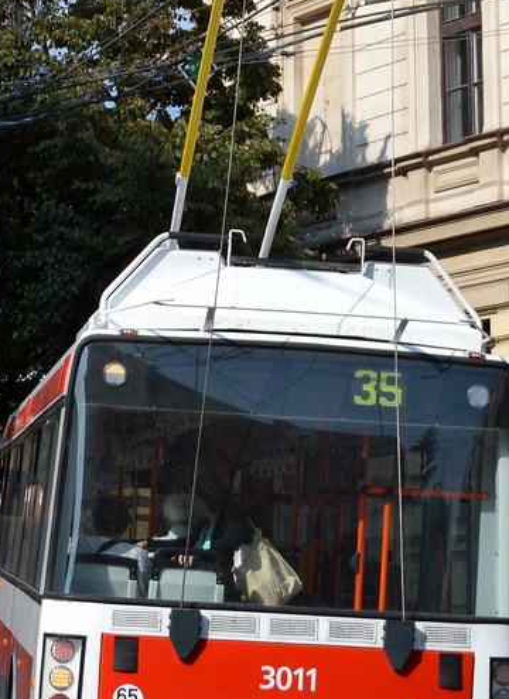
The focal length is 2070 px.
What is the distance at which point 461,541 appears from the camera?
10154 mm

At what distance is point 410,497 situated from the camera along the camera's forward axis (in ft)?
33.1

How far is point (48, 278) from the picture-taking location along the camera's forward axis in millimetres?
21459

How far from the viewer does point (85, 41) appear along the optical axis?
23069 mm

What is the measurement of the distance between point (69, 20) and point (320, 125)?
4731mm

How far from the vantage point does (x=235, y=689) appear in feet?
32.1

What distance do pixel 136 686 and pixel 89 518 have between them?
0.82m

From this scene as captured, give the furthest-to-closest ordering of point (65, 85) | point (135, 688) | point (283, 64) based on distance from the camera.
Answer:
point (283, 64)
point (65, 85)
point (135, 688)

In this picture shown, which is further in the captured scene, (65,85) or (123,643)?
(65,85)

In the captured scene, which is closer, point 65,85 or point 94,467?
point 94,467

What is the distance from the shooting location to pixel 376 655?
9.90 meters

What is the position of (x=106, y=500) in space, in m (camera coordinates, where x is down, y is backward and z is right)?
(0.71, -9.94, -0.70)

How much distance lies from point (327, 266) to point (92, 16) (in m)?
13.0

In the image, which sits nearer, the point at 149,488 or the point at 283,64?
the point at 149,488

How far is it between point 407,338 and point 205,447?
118 centimetres

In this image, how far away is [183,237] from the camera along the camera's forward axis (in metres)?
11.5

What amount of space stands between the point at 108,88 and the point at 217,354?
13.0 meters

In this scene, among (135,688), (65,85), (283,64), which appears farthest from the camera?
(283,64)

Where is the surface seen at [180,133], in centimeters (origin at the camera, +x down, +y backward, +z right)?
(-232, -2224, -80)

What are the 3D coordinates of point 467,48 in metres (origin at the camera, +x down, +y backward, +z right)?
(-3.57, -24.50, 2.53)

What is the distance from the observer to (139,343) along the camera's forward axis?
10124 mm

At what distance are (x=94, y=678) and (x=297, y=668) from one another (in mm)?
946

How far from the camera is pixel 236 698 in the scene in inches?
385
